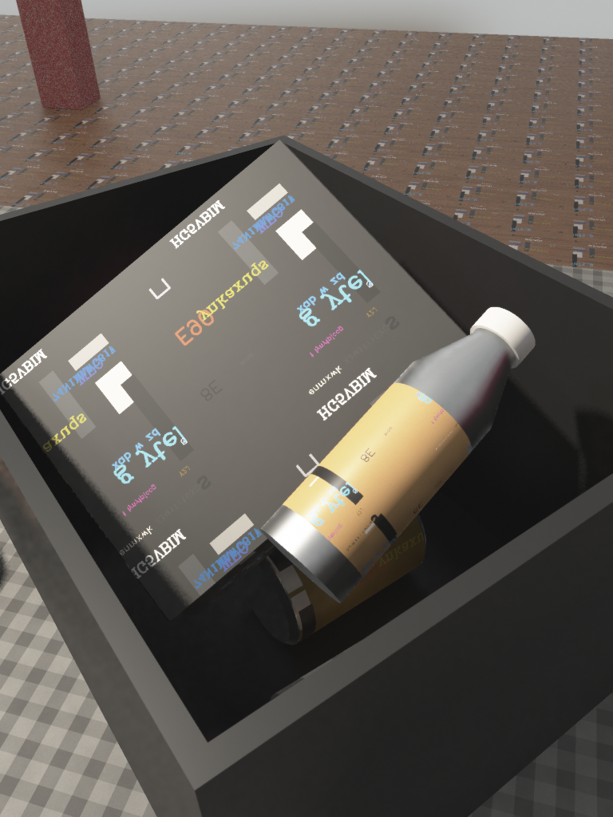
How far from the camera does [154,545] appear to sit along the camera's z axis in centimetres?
39.7

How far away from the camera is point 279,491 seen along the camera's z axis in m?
0.394

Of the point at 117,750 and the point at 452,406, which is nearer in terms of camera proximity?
the point at 452,406

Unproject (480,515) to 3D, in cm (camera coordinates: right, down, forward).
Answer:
(12.9, 7.9, 55.5)

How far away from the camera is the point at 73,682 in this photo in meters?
0.473

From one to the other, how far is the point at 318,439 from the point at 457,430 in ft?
0.272

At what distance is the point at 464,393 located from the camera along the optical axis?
1.126 ft

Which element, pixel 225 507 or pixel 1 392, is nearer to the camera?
pixel 225 507

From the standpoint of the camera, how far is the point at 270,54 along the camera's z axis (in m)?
3.971

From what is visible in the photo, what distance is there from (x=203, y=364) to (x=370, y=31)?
4434 mm

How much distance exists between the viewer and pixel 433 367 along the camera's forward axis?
350mm

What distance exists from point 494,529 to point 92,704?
11.73 inches

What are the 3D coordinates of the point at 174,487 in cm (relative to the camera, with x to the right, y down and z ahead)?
(-7.1, 4.3, 40.2)

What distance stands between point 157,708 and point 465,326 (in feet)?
1.089

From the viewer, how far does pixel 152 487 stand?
40.3cm

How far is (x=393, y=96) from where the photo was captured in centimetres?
338.0
